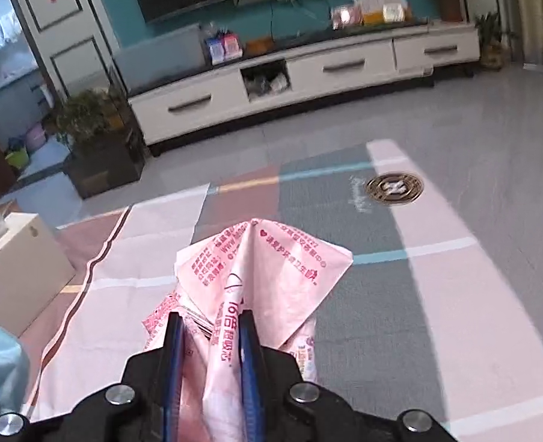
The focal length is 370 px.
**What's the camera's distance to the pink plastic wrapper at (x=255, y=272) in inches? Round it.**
roughly 5 inches

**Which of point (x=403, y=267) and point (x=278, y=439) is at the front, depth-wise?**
point (x=278, y=439)

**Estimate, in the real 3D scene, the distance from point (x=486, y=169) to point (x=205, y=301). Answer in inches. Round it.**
roughly 53 inches

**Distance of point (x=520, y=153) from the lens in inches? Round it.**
roughly 48 inches

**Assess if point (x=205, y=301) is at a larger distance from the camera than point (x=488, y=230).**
no

